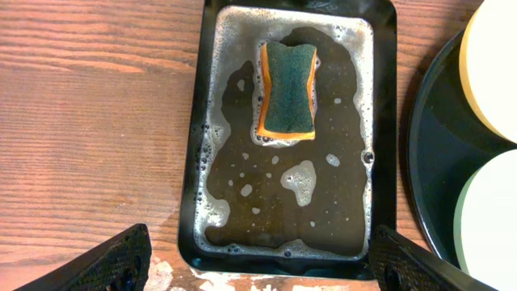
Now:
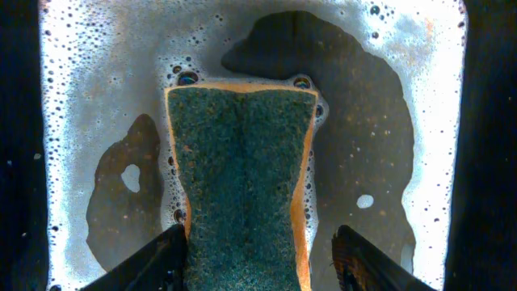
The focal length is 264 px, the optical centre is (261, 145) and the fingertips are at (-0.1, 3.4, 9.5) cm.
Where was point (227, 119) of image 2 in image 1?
[286, 52]
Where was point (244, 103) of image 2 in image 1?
[291, 48]
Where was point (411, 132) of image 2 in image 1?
[355, 73]
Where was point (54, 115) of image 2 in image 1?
[214, 58]
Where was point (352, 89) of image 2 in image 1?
[330, 56]
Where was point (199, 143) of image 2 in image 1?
[277, 59]
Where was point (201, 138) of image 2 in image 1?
[277, 57]
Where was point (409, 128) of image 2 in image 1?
[354, 72]
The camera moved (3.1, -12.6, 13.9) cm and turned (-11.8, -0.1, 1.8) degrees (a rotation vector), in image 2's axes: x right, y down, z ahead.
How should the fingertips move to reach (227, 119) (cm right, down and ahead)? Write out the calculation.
Match in image 1: (286, 52)
Lens distortion: small
With the camera's turn undone = (286, 52) rotated by (11.8, 0.1, -1.8) degrees = (285, -16)
Disparity in y = -16 - 119 = -135 px
Pixels from centre = -16 - 145 = -161 px
Depth = (focal length * move down - pixels from centre * move ahead) / disparity = (264 * (-12.6) - (-161) * 13.9) / (-135) = (-3326.4 - (-2237.9)) / (-135) = -1088.5 / (-135) = 8.1 cm
Right of the camera = (x - centre x) * depth / focal length = (227 - 261) * 8.1 / 264 = -1.0 cm
Down from the camera = (y - centre y) * depth / focal length = (119 - 145) * 8.1 / 264 = -0.8 cm
From the fingertips = (right, down, depth) - fingertips = (-1.0, -0.8, 8.1) - (-0.1, 3.4, 9.5) = (-0.9, -4.2, -1.4) cm
Is that point where the fingertips would close? no
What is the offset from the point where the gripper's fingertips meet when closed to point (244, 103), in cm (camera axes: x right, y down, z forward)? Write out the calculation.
Match in image 1: (291, 48)
Lens distortion: small
With the camera's turn undone = (291, 48) rotated by (11.8, 0.1, -1.8) degrees = (290, -21)
Disparity in y = -21 - 103 = -124 px
Pixels from centre = -21 - 145 = -166 px
Depth = (focal length * move down - pixels from centre * move ahead) / disparity = (264 * (-12.6) - (-166) * 13.9) / (-124) = (-3326.4 - (-2307.4)) / (-124) = -1019 / (-124) = 8.2 cm
Right of the camera = (x - centre x) * depth / focal length = (244 - 261) * 8.2 / 264 = -0.5 cm
Down from the camera = (y - centre y) * depth / focal length = (103 - 145) * 8.2 / 264 = -1.3 cm
From the fingertips = (right, down, depth) - fingertips = (-0.5, -1.3, 8.2) - (-0.1, 3.4, 9.5) = (-0.4, -4.7, -1.3) cm
Is that point where the fingertips would close? no
